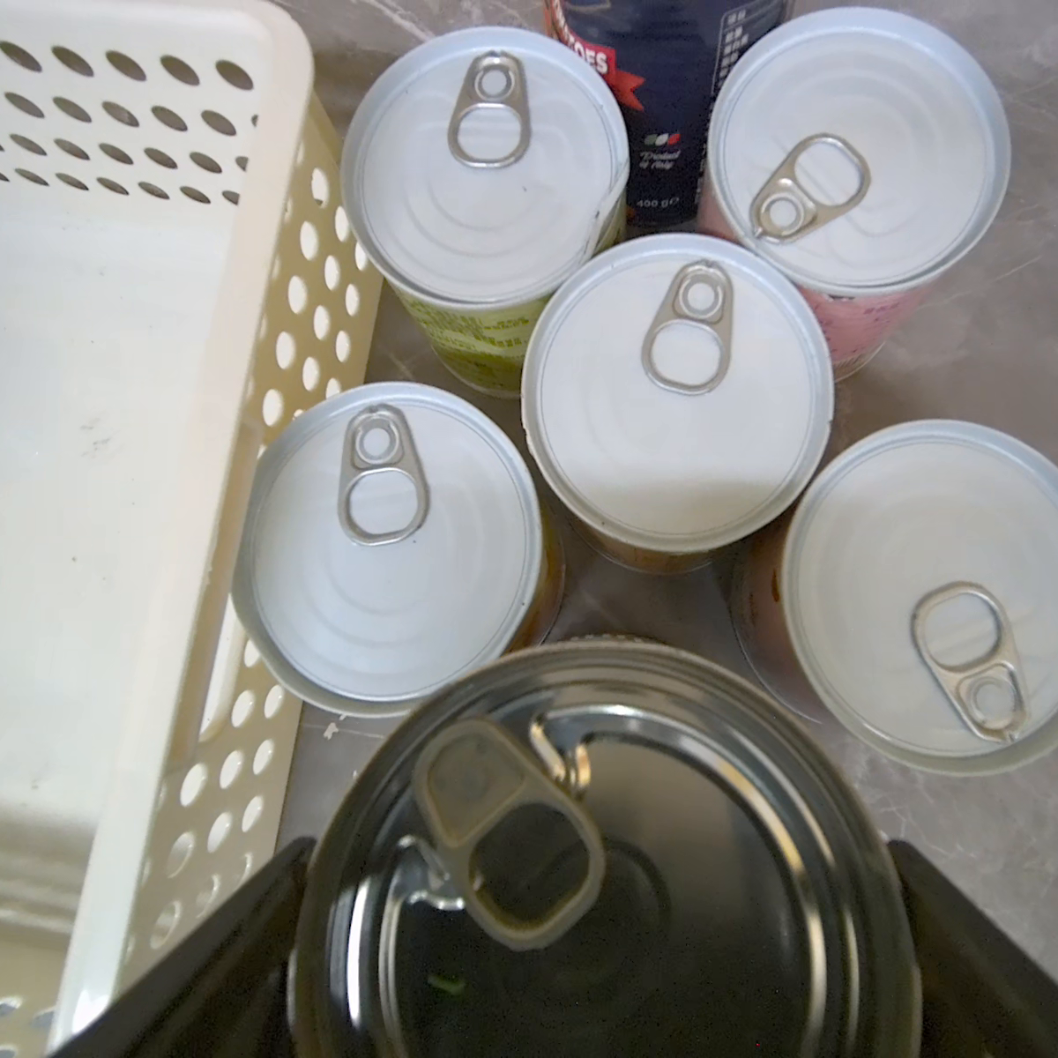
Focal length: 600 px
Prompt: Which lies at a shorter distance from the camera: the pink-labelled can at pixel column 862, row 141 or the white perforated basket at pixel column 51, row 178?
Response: the pink-labelled can

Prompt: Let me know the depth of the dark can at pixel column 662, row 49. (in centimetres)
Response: 15.1 cm

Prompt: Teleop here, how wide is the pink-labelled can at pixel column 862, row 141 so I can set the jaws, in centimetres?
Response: 7.3 cm

